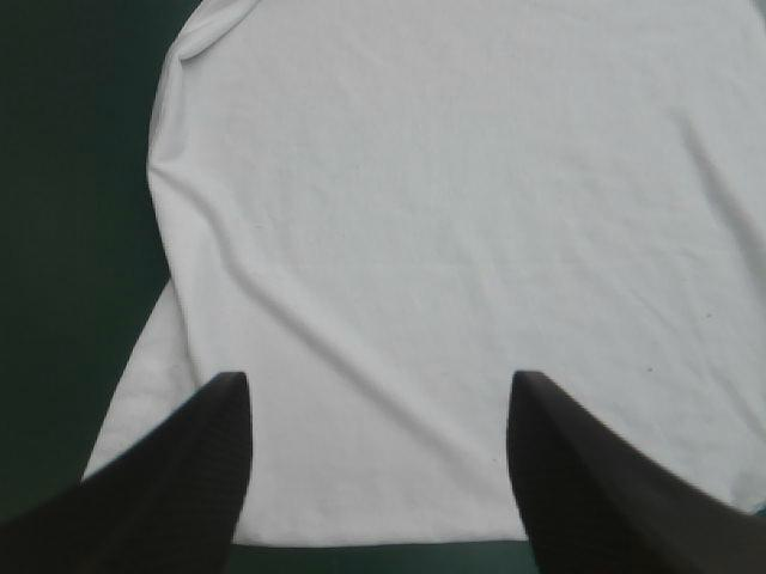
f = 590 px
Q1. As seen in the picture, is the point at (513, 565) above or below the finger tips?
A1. In the picture, the point at (513, 565) is below the finger tips.

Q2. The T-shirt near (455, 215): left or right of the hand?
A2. I'd say right.

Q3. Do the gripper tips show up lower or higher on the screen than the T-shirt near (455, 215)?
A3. In the picture, the gripper tips appear lower than the T-shirt near (455, 215).

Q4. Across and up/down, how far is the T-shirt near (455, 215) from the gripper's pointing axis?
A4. Shift 0.050m right and 0.037m down.

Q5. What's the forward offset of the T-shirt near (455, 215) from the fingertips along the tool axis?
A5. Around 0.263m forward.

